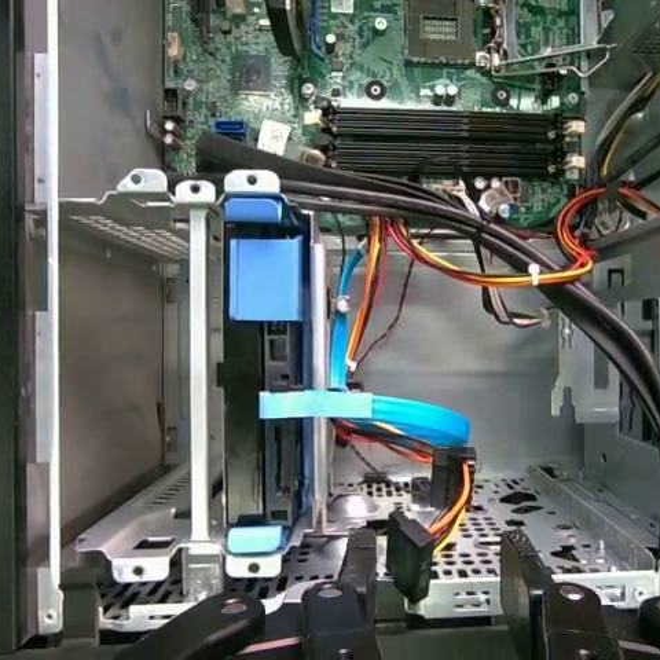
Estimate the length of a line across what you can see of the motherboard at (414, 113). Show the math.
True span ≈ 24.3 cm
Edges: (162, 113), (582, 113)
Span in pixels = 582 − 162 = 420 px
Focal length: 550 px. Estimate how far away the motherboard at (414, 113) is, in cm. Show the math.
Depth = focal length × true span / span in pixels = 550 × 24.3 / 420 = 31.8 cm
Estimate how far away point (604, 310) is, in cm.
23.1
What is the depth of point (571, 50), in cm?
30.6
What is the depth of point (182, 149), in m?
0.306
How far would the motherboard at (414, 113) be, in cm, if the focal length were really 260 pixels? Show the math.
Depth = focal length × true span / span in pixels = 260 × 24.3 / 420 = 15.0 cm
